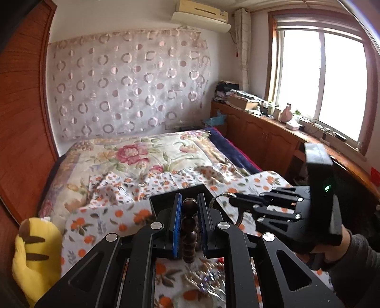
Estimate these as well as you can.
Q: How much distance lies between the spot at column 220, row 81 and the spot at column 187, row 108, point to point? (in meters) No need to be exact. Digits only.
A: 0.69
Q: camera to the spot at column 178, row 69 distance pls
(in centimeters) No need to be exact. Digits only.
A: 173
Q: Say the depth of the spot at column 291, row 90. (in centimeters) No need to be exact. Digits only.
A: 139
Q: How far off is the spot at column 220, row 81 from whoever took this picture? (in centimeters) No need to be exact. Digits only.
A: 199
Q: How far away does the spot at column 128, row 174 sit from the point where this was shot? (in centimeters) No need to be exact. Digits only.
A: 86
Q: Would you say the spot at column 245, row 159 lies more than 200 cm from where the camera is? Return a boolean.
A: false
